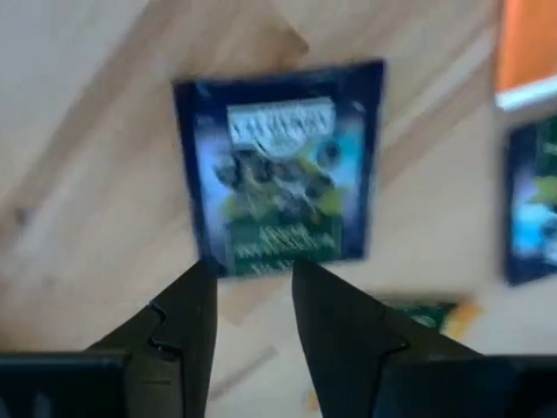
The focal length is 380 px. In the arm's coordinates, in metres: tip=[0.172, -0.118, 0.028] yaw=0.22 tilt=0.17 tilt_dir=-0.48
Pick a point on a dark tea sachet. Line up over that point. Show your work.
Dark tea sachet: at (277, 131)
Going straight down, the gripper lands at: (245, 227)
Gap right in the image ≈ 0.010 m
Gap up in the image ≈ 0.036 m
Image right, in the arm's axes = (cos(yaw), sin(yaw)) = (cos(0.22), sin(0.22)) = (0.976, 0.218)
Image up, in the arm's axes = (-sin(yaw), cos(yaw)) = (-0.218, 0.976)
Move = gap right × image right + gap up × image up = 0.010 × (0.976, 0.218) + 0.036 × (-0.218, 0.976) = (0.002, 0.037) m
Target = tip + move = (0.172, -0.118) + (0.002, 0.037) = (0.174, -0.081) m
Distance to move = √(0.002² + 0.037²) = 0.037 m
Lined up before the move (within 0.02 m)? 0.037 ≥ 0.02, so no
